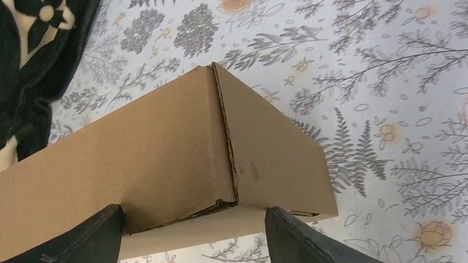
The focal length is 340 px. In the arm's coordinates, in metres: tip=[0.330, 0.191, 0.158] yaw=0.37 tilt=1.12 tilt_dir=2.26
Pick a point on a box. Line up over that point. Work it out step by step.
Box: at (196, 154)
Going straight down, the gripper lands at: (194, 214)
Error right in the image ≈ 0.015 m
Error up in the image ≈ 0.021 m
Image right, in the arm's axes = (cos(yaw), sin(yaw)) = (cos(0.37), sin(0.37)) = (0.932, 0.362)
Image up, in the arm's axes = (-sin(yaw), cos(yaw)) = (-0.362, 0.932)
Move = error right * image right + error up * image up = 0.015 * (0.932, 0.362) + 0.021 * (-0.362, 0.932) = (0.006, 0.025) m
Goal = tip + move = (0.330, 0.191) + (0.006, 0.025) = (0.336, 0.216) m
Distance to move = sqrt(0.006^2 + 0.025^2) = 0.026 m
Lined up before the move (within 0.02 m)? 0.026 >= 0.02, so no
